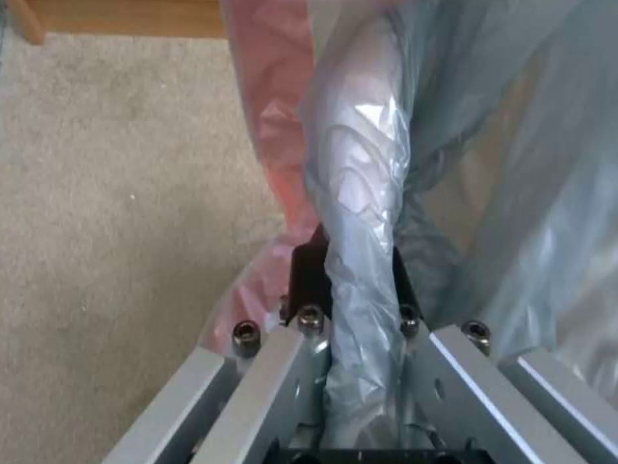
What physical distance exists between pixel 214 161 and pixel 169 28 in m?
0.145

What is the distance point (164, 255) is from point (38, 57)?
0.755 ft

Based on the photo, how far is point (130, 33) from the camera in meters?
0.396

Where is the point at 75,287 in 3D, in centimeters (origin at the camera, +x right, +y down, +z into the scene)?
(-22.2, 4.0, 30.7)

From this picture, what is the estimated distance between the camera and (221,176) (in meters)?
0.374

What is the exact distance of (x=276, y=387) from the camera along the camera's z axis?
75 millimetres

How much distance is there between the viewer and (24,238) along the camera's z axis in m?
0.309

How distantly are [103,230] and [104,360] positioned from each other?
0.320 ft

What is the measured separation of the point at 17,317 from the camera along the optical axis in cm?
28.9

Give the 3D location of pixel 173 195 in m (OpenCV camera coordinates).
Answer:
(-0.148, -0.030, 0.355)

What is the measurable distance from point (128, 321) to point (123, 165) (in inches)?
5.08

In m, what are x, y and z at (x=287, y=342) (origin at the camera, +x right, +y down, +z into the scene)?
(-0.006, 0.022, 0.087)

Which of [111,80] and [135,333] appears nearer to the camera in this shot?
[135,333]

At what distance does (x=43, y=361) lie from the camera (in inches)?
11.16

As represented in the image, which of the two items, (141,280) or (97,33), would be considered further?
(97,33)

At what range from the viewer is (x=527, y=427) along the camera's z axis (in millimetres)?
64

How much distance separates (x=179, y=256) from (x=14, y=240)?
0.149 meters

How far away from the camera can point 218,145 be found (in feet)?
1.258

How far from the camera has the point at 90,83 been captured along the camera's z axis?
370 millimetres
